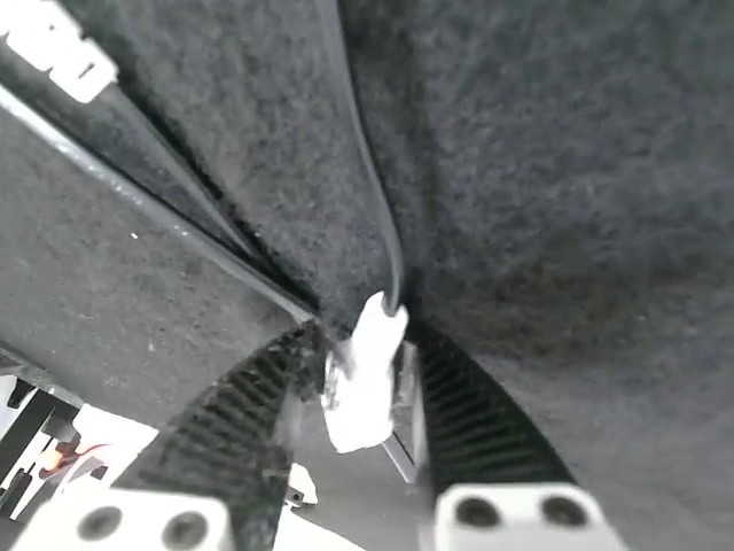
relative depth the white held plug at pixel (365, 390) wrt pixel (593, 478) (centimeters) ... -3.6
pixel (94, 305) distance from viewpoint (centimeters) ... 16.8
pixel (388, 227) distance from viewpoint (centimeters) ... 10.0
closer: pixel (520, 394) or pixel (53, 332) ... pixel (520, 394)
